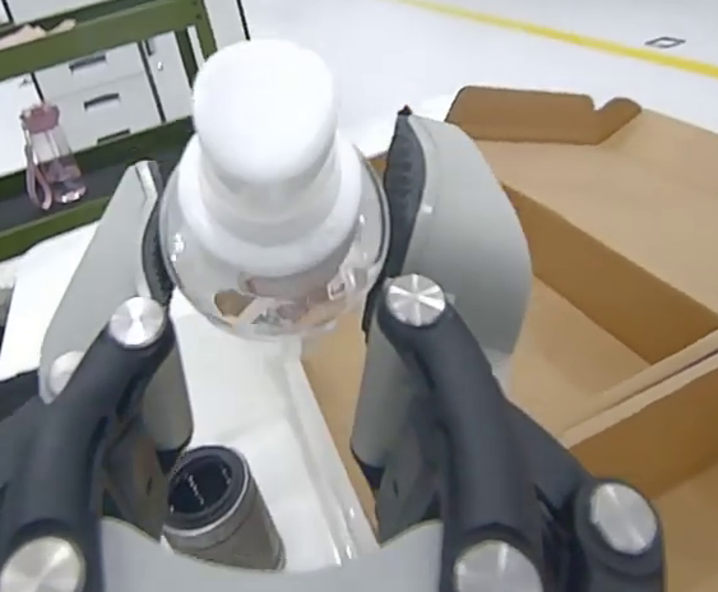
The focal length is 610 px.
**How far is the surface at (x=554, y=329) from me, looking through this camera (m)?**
Maybe 0.446 metres.

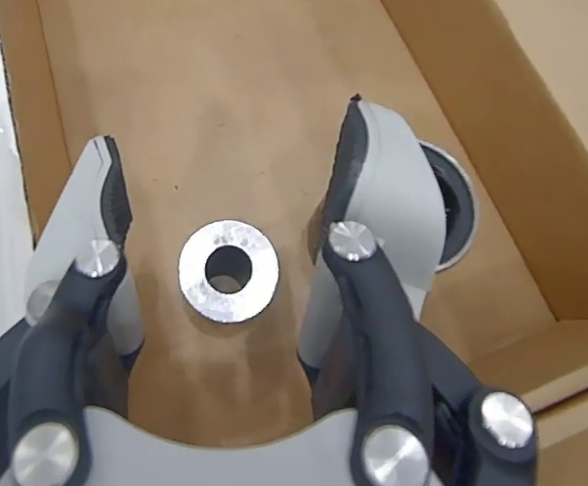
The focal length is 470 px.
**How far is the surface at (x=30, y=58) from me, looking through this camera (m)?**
Maybe 0.205 metres.

